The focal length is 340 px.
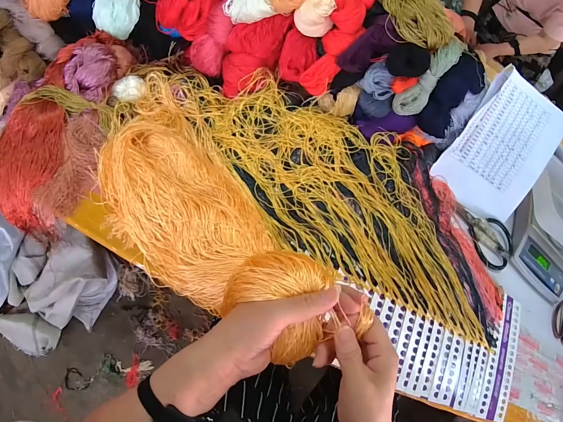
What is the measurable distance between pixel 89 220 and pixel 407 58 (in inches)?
21.07

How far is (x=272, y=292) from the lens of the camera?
0.271 metres

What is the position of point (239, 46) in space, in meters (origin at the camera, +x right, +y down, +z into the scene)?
(-0.065, -0.269, 0.492)

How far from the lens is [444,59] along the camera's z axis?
44.8 cm

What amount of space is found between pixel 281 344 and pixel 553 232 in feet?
2.236

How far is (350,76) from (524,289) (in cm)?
55.1

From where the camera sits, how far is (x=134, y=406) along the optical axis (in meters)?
0.258

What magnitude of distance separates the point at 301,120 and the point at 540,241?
22.50 inches

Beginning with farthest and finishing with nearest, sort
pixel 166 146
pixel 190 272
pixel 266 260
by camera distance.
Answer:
pixel 166 146 → pixel 190 272 → pixel 266 260

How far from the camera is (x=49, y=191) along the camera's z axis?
44.7 centimetres

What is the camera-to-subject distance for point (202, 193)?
47.3 cm

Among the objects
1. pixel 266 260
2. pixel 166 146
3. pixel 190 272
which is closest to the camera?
pixel 266 260

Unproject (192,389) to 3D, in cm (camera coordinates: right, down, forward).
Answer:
(-7.9, 15.7, 25.7)

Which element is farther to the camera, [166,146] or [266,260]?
[166,146]

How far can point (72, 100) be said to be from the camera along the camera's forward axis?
1.544ft

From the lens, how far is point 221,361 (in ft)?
0.838

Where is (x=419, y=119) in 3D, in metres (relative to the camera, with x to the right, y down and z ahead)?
(0.234, -0.161, 0.523)

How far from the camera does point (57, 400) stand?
75.4 cm

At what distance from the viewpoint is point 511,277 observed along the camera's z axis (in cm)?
56.2

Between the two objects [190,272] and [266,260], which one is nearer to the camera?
[266,260]

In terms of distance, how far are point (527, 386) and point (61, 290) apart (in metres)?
1.108

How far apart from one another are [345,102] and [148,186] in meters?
0.333
